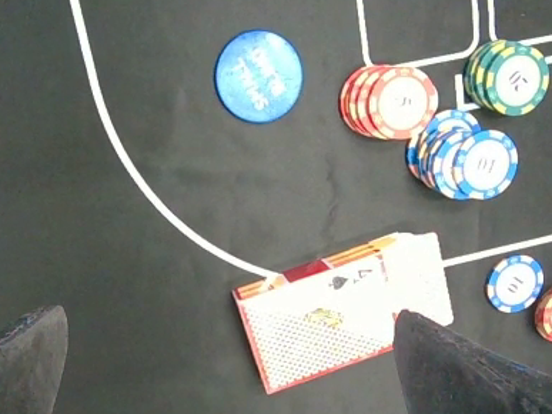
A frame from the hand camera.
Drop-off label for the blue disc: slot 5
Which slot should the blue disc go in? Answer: Slot 5
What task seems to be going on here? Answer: The gripper seems to be handling or tidying items for a card game on a dark table.
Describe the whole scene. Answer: A dark surface marked with white lines holds several stacks of colorful chips and a larger blue disc with white lettering. A patterned red and white item with a spade symbol lies near the bottom center. Two dark gripper fingers reach in from the lower edge.
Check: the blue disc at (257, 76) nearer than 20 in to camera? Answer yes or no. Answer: yes
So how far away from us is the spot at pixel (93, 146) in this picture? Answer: Approximately 12.0 in.
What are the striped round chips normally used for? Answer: They are normally used to place bets in games such as poker.
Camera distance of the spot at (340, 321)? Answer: Estimated at 13.2 in.
